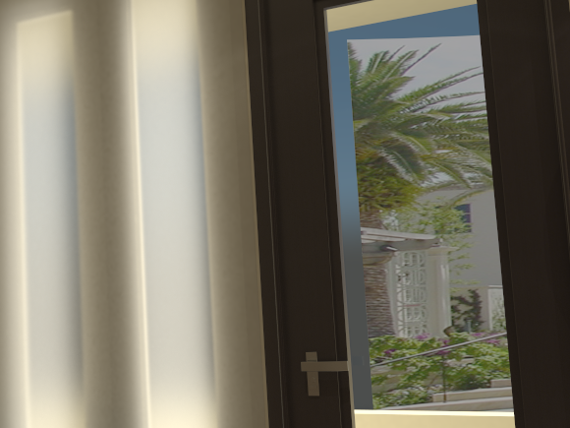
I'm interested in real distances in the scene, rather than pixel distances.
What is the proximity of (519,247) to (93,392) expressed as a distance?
152cm

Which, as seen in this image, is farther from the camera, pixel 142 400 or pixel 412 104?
pixel 142 400

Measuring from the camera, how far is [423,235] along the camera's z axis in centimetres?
257

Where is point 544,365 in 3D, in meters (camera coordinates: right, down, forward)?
(0.70, 0.41, 2.37)

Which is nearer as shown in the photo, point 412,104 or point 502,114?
point 502,114

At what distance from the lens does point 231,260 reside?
278 cm

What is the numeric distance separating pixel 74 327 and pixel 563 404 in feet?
5.38

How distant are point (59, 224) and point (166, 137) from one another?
1.75 ft

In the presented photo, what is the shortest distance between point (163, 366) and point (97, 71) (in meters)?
1.04

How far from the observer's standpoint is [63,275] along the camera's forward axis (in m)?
3.09

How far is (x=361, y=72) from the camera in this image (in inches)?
105

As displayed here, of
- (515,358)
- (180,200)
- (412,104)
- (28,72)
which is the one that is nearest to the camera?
(515,358)

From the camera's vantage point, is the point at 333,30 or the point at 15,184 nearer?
the point at 333,30

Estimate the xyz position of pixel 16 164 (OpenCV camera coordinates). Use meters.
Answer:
(-0.98, -0.18, 3.21)

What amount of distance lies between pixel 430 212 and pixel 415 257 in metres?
0.14

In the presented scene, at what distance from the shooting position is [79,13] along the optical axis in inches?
122

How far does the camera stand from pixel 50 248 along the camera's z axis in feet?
10.2

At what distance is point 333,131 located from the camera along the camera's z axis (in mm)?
2705

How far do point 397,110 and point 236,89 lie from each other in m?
0.53

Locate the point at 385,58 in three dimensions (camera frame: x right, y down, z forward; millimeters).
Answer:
(308, -475, 2635)

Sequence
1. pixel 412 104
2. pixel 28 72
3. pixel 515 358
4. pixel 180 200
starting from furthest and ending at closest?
pixel 28 72 > pixel 180 200 > pixel 412 104 > pixel 515 358

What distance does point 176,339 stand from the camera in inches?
113

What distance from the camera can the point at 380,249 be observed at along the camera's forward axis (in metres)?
2.63
